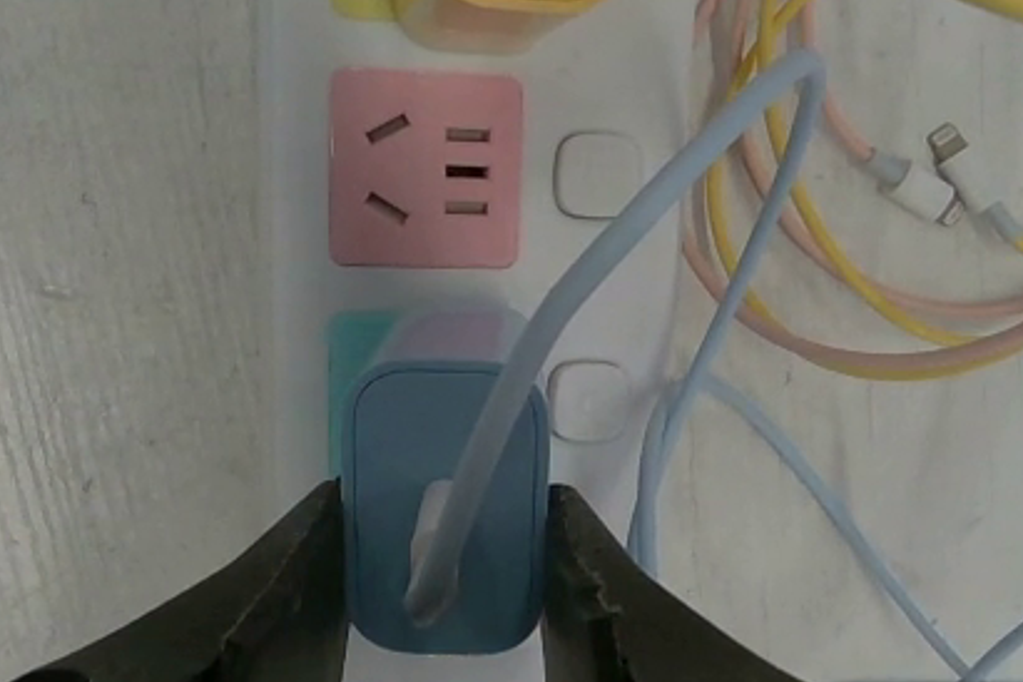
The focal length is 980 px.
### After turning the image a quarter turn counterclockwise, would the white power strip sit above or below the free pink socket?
above

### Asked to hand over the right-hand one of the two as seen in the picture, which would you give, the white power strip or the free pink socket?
the white power strip

